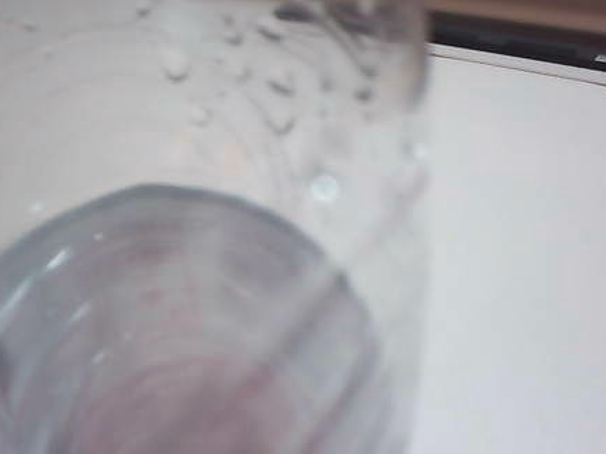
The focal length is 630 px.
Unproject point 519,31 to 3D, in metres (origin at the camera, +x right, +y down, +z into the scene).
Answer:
(0.149, -0.135, 0.446)

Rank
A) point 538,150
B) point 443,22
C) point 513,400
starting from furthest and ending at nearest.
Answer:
point 443,22
point 538,150
point 513,400

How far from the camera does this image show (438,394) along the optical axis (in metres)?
0.214

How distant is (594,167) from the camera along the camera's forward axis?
0.310m

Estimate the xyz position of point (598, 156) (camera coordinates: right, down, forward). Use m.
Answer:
(0.142, -0.034, 0.317)

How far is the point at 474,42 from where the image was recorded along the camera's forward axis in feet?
1.428

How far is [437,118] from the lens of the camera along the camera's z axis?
1.170 feet

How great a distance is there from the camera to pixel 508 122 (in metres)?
0.347

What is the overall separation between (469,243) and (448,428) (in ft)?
0.300

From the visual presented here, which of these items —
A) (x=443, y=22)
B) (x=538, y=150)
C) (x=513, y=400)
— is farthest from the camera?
(x=443, y=22)

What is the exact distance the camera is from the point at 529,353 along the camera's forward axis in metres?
0.226

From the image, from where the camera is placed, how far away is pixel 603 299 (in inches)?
9.62

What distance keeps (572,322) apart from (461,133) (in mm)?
135

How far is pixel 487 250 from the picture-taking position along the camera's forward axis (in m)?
0.269

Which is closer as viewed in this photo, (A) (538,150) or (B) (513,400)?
(B) (513,400)

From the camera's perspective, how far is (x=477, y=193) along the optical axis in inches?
11.79

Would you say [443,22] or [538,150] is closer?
[538,150]

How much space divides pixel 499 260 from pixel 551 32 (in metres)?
0.245

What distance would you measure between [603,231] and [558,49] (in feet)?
0.617

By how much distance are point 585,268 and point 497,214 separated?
4.4 centimetres

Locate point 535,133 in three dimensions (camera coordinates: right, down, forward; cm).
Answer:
(12.0, -4.8, 33.7)

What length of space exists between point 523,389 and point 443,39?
0.296m
